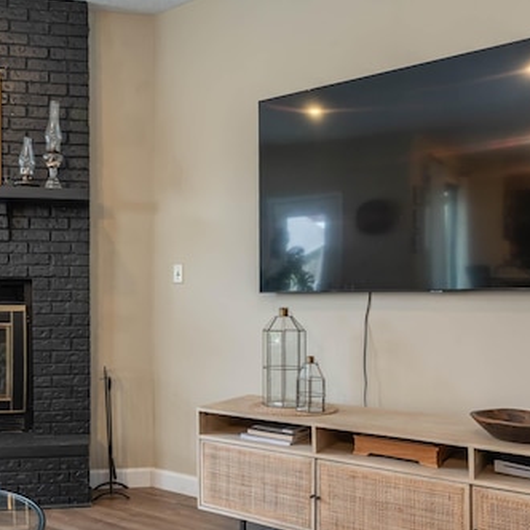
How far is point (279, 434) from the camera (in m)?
2.398
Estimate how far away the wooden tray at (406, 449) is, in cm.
210.7
